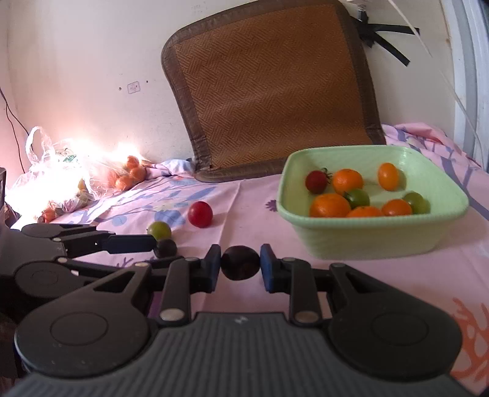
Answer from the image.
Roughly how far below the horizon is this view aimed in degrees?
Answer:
27
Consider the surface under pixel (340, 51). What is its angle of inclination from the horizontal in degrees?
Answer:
89
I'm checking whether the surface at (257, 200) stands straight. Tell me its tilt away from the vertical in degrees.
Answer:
90
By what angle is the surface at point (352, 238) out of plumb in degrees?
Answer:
17
